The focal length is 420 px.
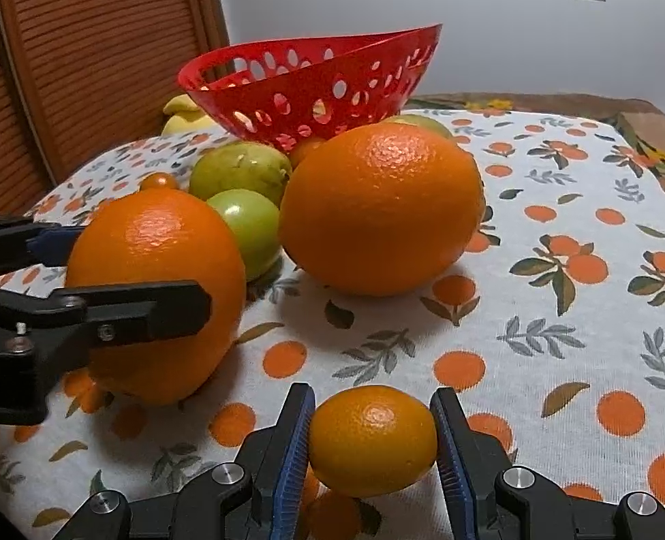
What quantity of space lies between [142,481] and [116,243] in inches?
3.75

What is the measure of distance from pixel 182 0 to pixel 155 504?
1.476m

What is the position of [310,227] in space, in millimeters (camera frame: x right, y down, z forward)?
(-9, -18, 172)

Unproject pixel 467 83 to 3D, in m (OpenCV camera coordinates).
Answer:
(0.687, -0.993, 1.976)

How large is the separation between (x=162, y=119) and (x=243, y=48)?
86.4cm

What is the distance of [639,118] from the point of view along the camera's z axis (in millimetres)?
1032

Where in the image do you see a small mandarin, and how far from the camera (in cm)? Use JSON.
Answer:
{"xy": [373, 441], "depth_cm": 9.6}

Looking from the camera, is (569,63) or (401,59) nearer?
(401,59)

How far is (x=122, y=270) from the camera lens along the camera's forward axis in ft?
0.436

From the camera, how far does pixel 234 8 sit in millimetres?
2064

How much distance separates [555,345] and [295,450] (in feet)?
0.416

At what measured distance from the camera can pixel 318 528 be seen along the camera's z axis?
120 mm

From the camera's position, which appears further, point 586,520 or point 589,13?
point 589,13

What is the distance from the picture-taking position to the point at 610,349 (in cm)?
15.2

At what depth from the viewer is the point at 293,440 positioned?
0.094 meters

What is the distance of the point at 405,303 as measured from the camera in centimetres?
20.1

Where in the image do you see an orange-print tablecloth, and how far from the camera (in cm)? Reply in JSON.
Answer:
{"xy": [586, 312], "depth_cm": 17.1}

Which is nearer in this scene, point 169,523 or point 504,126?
point 169,523

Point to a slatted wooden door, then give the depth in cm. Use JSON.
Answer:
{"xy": [63, 6], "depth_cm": 71.9}

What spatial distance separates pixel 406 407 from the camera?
10.2 centimetres
